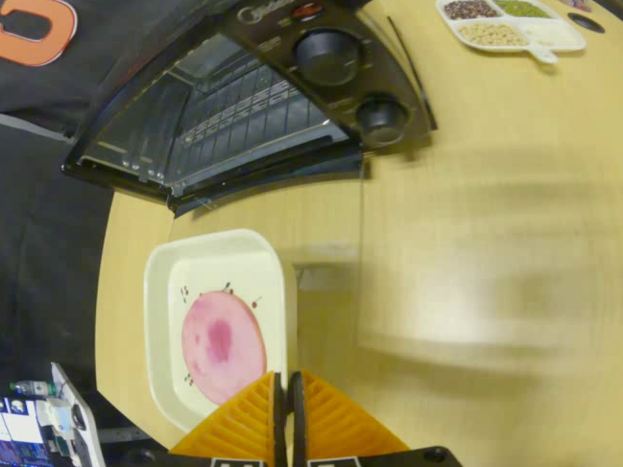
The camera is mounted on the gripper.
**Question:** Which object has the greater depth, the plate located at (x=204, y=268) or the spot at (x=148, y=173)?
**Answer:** spot at (x=148, y=173)

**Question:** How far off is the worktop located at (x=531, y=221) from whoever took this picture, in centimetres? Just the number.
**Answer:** 18.6

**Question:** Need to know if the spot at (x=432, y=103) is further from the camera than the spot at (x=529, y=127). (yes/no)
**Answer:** Yes.

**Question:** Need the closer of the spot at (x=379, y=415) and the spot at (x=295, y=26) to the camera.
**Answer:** spot at (x=295, y=26)

